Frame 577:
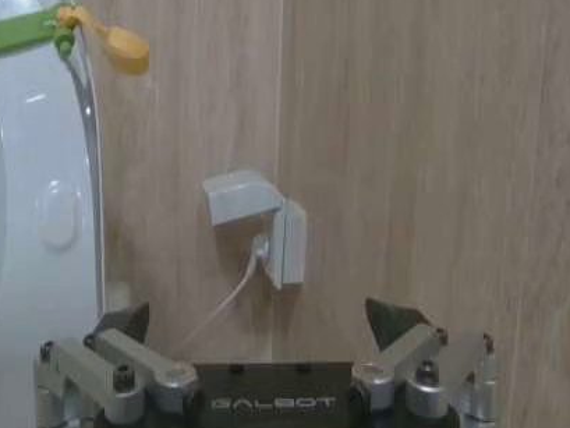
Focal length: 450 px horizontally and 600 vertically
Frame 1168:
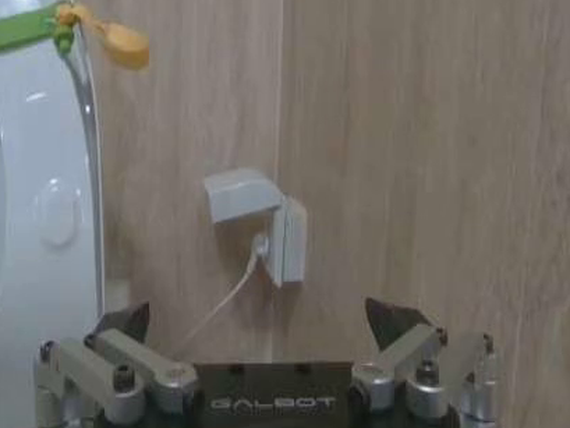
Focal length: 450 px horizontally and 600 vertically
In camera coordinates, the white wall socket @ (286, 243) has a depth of seventy-one centimetres.
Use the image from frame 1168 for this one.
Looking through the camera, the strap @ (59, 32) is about forty-one centimetres away.
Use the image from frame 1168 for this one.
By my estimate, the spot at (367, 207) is fifty-seven centimetres from the camera.
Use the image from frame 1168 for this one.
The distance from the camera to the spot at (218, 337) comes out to seventy-six centimetres.
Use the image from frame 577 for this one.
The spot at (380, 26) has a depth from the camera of fifty-four centimetres.
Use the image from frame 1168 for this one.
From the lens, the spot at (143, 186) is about seventy-two centimetres away.
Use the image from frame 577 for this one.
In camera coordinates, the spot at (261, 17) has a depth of seventy-six centimetres.
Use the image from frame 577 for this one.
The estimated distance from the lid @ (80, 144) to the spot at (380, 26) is thirty-five centimetres.
